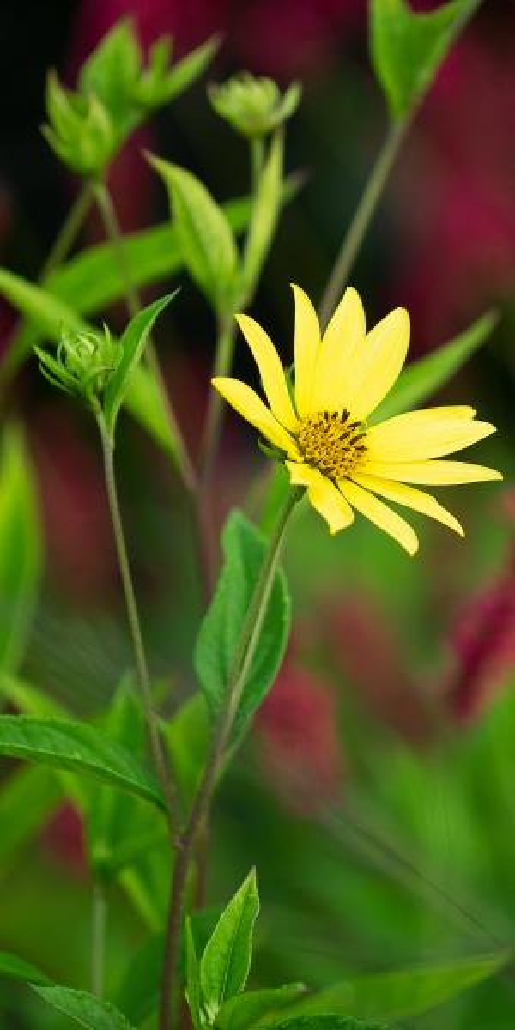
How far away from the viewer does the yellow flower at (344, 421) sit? The yellow flower at (344, 421) is at a depth of 21.0 in.
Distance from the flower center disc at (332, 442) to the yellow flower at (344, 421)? A string stretched from the yellow flower at (344, 421) to the flower center disc at (332, 442) would measure 0.4 in.
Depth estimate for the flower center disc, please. Along the camera's viewing axis, the flower center disc is 20.7 in out.
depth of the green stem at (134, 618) The green stem at (134, 618) sits 19.6 in from the camera.
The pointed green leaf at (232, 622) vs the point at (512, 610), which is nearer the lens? Comparing how far the pointed green leaf at (232, 622) and the point at (512, 610) are from the camera, the nearer is the pointed green leaf at (232, 622).
